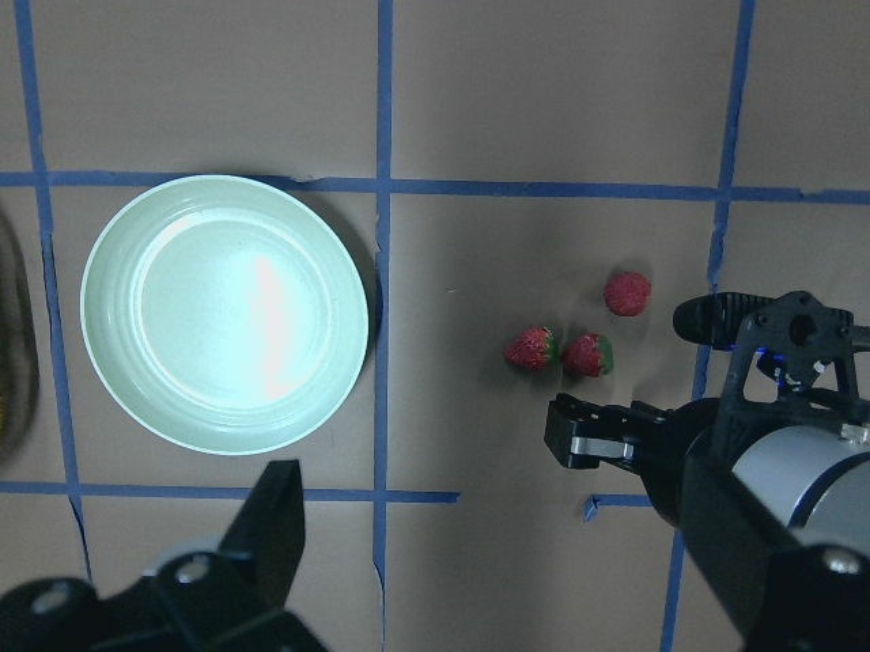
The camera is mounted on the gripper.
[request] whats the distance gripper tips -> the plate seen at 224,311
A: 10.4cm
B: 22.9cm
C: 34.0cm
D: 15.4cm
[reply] C: 34.0cm
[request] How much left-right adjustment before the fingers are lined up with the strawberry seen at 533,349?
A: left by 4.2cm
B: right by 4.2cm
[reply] B: right by 4.2cm
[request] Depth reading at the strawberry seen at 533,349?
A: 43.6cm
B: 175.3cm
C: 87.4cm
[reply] A: 43.6cm
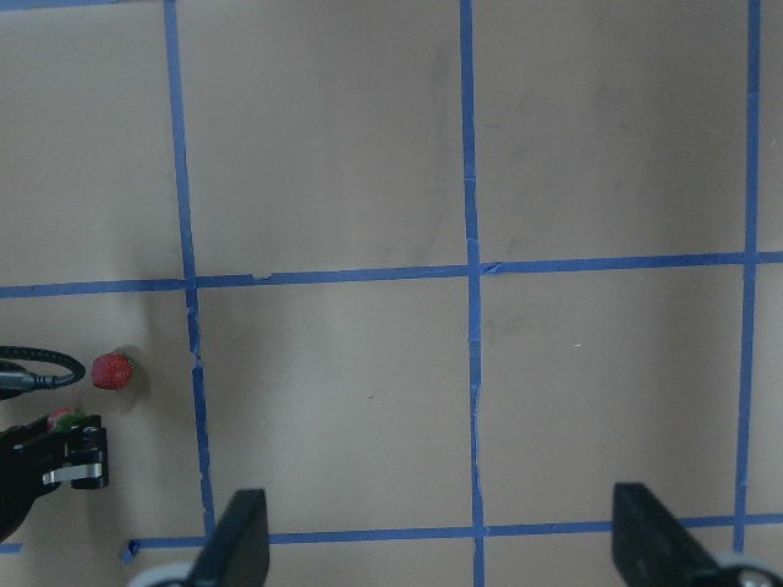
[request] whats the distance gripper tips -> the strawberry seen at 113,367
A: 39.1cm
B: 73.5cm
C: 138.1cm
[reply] A: 39.1cm
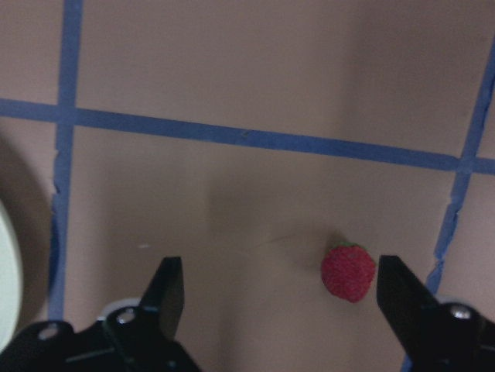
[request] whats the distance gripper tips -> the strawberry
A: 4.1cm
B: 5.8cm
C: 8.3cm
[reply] B: 5.8cm
